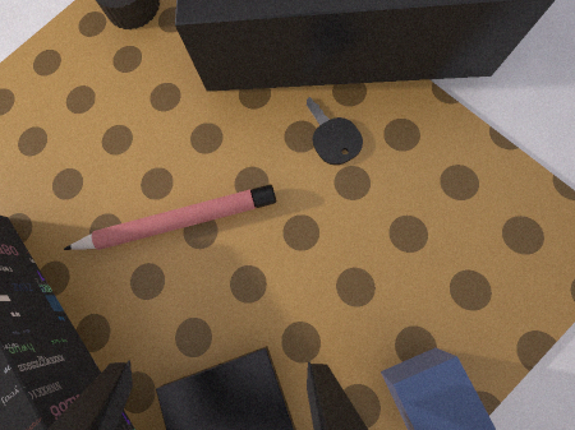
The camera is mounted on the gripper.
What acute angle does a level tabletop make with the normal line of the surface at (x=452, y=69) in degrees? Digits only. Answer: 0
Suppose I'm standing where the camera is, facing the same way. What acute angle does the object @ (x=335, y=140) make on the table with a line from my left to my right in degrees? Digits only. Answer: 60
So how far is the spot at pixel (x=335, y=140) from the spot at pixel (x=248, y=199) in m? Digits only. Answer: 0.062
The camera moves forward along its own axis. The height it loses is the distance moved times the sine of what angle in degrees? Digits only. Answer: 78
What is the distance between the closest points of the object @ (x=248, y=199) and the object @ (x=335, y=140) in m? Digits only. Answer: 0.033
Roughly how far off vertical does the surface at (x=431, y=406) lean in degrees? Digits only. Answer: 90
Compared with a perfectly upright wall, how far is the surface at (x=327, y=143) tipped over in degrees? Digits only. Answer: 90
